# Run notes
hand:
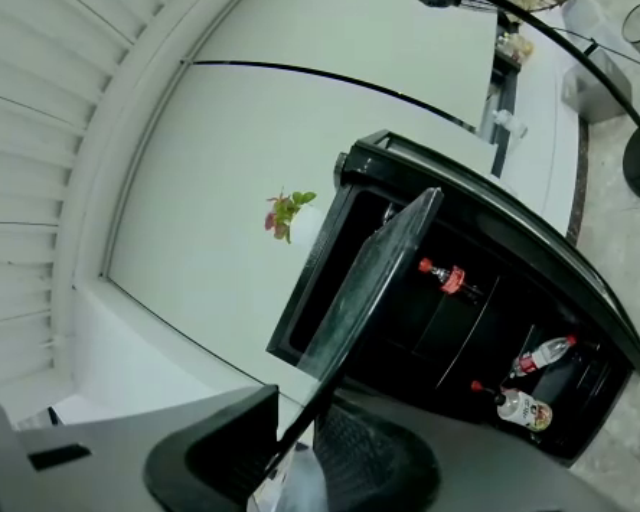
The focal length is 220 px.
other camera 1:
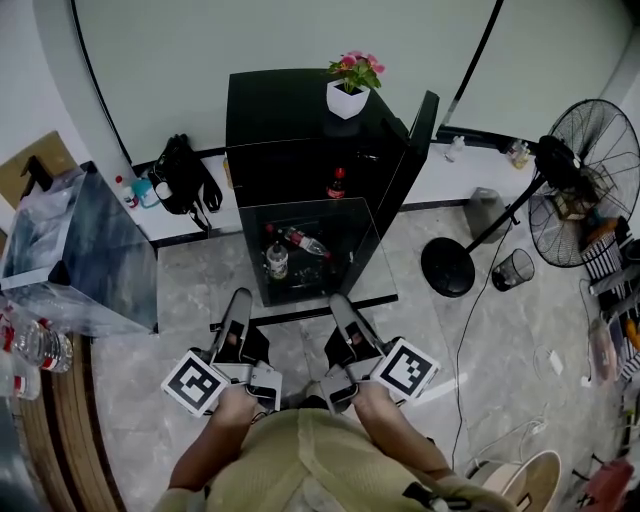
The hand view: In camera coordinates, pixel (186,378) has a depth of 91.3 centimeters.
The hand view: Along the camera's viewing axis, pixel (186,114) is 120.0 centimeters out.
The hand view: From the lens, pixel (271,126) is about 110.9 centimeters away.
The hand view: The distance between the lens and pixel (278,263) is 108.2 centimeters.
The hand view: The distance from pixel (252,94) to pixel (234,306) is 125.7 centimeters.
